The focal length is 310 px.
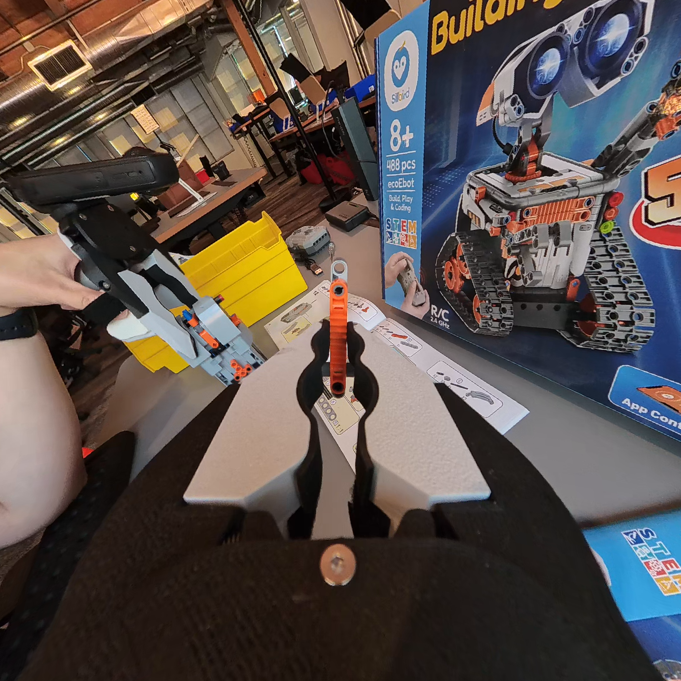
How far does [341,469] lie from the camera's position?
0.250 metres

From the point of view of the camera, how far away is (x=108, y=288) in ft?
0.874

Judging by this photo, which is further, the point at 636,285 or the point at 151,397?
the point at 151,397

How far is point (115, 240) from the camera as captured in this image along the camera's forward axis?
0.929ft

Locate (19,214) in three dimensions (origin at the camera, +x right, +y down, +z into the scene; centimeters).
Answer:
(-212.8, -83.6, 210.0)

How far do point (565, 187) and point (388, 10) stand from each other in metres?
2.551

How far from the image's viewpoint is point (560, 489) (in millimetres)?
175

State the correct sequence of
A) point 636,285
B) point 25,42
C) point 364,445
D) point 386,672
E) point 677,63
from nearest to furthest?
point 386,672 < point 364,445 < point 677,63 < point 636,285 < point 25,42

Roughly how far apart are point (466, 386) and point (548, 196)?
14.2cm

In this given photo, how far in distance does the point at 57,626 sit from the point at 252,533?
3.0 cm

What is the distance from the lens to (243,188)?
1.549 m

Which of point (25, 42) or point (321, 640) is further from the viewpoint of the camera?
point (25, 42)

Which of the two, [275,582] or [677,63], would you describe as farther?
[677,63]

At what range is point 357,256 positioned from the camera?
1.725 feet

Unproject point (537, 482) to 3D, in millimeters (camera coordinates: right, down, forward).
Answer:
(42, 31, 65)

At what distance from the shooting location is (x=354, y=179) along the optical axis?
11.667 ft

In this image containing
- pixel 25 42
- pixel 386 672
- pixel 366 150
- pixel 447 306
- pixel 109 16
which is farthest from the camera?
pixel 109 16

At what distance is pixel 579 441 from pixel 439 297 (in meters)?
0.143

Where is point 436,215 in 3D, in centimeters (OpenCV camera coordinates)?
(7.6, -9.8, 24.4)

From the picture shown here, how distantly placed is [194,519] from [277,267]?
1.478 ft

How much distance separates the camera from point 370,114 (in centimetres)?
260.5

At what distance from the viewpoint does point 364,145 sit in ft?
2.039

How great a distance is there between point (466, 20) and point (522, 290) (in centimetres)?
16.0
